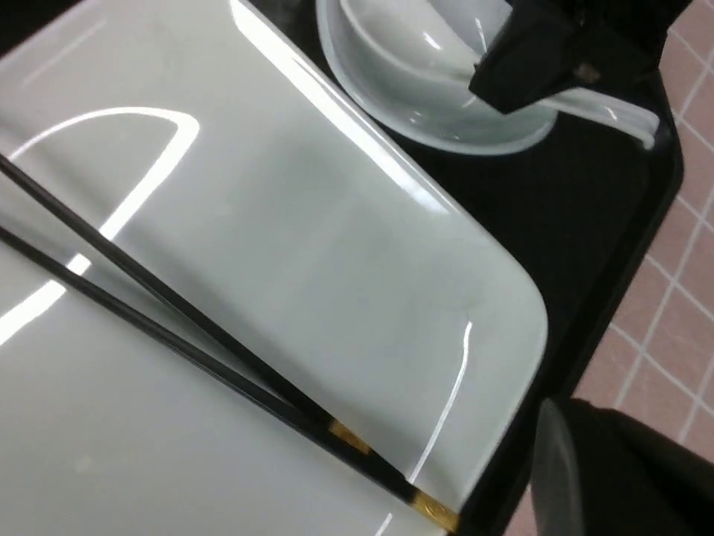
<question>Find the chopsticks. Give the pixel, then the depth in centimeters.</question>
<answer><303, 421>, 26.1 cm</answer>
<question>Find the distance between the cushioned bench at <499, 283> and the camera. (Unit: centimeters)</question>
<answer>Not found</answer>
